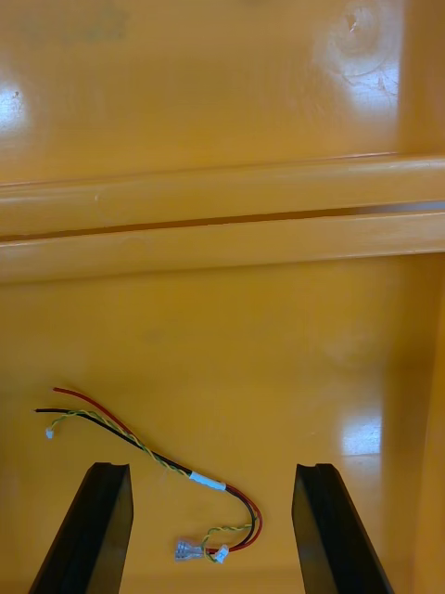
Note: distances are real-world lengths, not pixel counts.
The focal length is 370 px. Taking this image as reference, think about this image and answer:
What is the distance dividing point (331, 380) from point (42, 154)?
0.653ft

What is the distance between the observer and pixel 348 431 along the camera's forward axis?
225 millimetres

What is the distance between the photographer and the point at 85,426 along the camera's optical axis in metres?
0.222

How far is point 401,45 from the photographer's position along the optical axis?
0.169 metres

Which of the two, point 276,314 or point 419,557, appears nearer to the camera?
point 276,314

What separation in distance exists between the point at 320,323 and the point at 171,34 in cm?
16.1

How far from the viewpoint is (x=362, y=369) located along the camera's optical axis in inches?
8.42

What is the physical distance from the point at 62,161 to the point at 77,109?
2.5 centimetres

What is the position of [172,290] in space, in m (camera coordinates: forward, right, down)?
(0.200, -0.023, -0.003)

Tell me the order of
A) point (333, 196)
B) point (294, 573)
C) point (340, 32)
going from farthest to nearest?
point (294, 573)
point (340, 32)
point (333, 196)

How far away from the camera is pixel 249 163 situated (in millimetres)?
183

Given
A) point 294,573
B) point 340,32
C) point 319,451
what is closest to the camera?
point 340,32

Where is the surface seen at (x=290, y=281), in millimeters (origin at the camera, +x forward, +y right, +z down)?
(199, 41, -8)

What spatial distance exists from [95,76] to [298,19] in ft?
0.320

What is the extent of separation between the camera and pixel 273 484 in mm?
235

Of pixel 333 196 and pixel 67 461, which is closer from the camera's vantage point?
pixel 333 196

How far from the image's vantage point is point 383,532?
0.247 meters

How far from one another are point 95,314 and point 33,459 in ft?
0.353

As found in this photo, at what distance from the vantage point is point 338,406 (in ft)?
0.723

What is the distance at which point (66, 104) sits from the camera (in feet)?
0.570

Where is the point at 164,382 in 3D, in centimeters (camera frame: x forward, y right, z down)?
(21.5, -2.9, 5.0)

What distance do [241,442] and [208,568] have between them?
106 mm

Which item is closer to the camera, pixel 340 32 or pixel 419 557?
pixel 340 32
